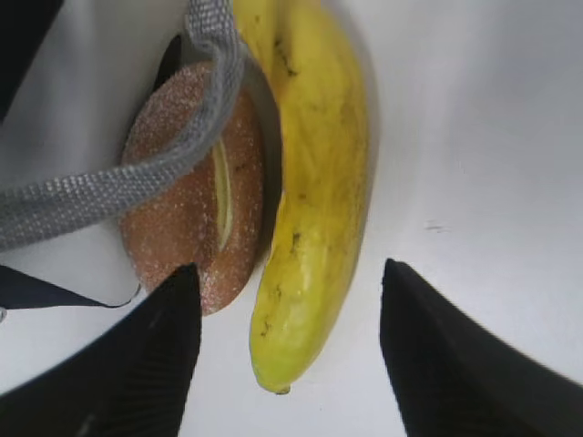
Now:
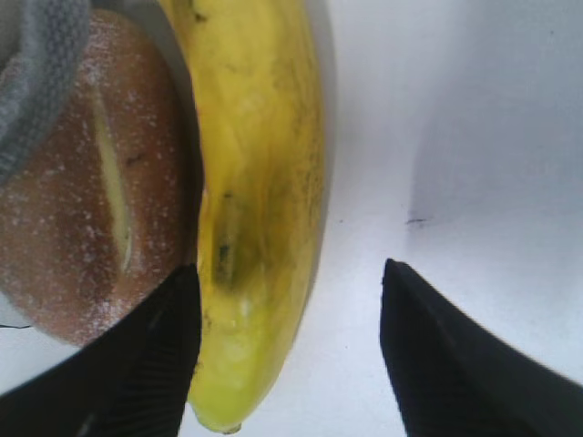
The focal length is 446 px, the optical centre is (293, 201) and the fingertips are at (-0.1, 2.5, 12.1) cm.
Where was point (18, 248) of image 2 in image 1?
[155, 225]
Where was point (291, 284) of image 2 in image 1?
[342, 267]
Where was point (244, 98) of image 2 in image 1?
[319, 130]
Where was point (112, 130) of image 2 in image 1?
[226, 147]
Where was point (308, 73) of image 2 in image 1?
[362, 116]
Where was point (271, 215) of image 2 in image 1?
[333, 213]
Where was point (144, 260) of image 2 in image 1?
[240, 240]
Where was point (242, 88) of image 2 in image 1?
[319, 122]
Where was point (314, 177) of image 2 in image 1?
[362, 190]
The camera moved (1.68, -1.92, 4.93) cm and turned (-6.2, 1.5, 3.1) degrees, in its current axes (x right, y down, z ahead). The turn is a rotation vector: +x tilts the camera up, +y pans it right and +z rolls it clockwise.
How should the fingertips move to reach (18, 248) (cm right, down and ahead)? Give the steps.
Same point in image 1: (155, 225)
Lens distortion: small
Without the rotation = (155, 225) rotated by (6.2, -1.5, -3.1) degrees = (142, 185)
Parallax in x = 142 - 18 = 124 px
Pixels from centre = 142 - 293 = -151 px
Depth = (focal length * move right - pixels from centre * move ahead) / parallax = (446 * 1.68 - (-151) * 4.93) / 124 = (749.28 - (-744.43)) / 124 = 1493.71 / 124 = 12.0 cm
Right of the camera = (x - centre x) * depth / focal length = (18 - 293) * 12.0 / 446 = -7.4 cm
Down from the camera = (y - centre y) * depth / focal length = (248 - 201) * 12.0 / 446 = 1.3 cm
Offset = (right, down, depth) - fingertips = (-7.4, 1.3, 12.0) - (-0.1, 2.5, 12.1) = (-7.3, -1.2, -0.1) cm
If I closed now, would that point be between the fingertips? no
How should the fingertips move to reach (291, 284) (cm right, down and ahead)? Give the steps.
Same point in image 1: (342, 267)
Lens distortion: small
Without the rotation = (342, 267) rotated by (6.2, -1.5, -3.1) degrees = (332, 216)
Parallax in y = 216 - 284 = -68 px
Pixels from centre = 216 - 201 = 15 px
Depth = (focal length * move down - pixels from centre * move ahead) / parallax = (446 * (-1.92) - 15 * 4.93) / (-68) = (-856.32 - 73.95) / (-68) = -930.27 / (-68) = 13.7 cm
Right of the camera = (x - centre x) * depth / focal length = (291 - 293) * 13.7 / 446 = -0.1 cm
Down from the camera = (y - centre y) * depth / focal length = (284 - 201) * 13.7 / 446 = 2.5 cm
Offset = (right, down, depth) - fingertips = (-0.1, 2.5, 13.7) - (-0.1, 2.5, 12.1) = (0.0, 0.0, 1.6) cm
If I closed now, would that point be between the fingertips? maybe
